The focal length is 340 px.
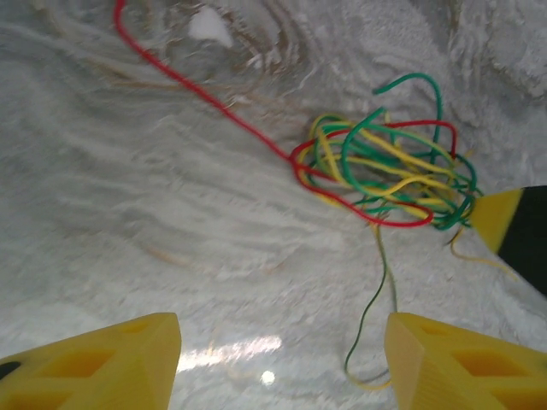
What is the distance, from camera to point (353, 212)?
8.22 inches

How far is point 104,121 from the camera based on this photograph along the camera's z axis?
142mm

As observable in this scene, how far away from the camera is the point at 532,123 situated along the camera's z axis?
314mm

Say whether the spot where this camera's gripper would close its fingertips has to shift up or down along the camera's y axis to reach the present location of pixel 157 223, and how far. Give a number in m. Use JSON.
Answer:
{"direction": "up", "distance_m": 0.027}

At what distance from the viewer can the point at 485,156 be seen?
0.911 ft

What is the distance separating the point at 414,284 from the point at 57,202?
22.0 centimetres

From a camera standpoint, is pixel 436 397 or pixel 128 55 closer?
pixel 436 397

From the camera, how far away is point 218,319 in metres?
0.167

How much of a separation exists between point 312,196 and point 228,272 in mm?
64

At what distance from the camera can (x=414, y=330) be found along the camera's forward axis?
7.8 centimetres

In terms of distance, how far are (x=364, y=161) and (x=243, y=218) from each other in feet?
0.284

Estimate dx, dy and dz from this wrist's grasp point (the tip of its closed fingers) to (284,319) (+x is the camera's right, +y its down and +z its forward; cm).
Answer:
(0.2, 2.8, 9.3)

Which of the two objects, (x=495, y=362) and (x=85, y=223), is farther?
(x=85, y=223)

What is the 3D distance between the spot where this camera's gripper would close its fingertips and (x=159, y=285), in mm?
82

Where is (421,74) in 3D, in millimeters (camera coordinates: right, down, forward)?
(103, -93, 238)

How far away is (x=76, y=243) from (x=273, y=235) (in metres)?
0.092

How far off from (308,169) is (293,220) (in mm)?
30

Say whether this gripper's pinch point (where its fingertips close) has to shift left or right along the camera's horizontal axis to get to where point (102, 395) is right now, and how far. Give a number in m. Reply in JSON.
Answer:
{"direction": "left", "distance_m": 0.031}

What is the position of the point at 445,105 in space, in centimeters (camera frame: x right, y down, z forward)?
(12.7, -7.6, 25.1)

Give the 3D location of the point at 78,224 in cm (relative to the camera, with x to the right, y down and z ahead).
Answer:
(-8.3, 0.8, 13.8)

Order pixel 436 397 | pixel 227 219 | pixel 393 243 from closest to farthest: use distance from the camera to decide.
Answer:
pixel 436 397
pixel 227 219
pixel 393 243

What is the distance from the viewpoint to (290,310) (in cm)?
18.8

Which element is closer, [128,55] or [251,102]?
[128,55]

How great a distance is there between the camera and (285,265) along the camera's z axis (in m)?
0.186

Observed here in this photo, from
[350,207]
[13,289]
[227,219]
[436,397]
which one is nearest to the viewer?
[436,397]

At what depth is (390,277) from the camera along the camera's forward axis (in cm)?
22.5

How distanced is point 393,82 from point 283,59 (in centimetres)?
8.4
